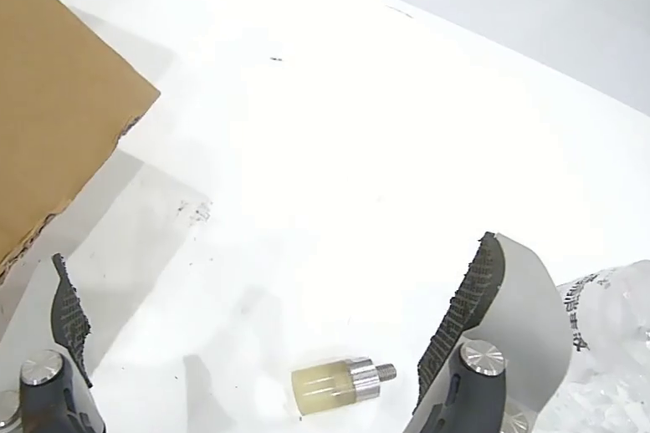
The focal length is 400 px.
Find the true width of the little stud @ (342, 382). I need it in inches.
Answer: 1.0
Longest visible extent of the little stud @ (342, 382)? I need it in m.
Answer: 0.068
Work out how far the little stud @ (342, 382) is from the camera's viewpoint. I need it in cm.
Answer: 24.5
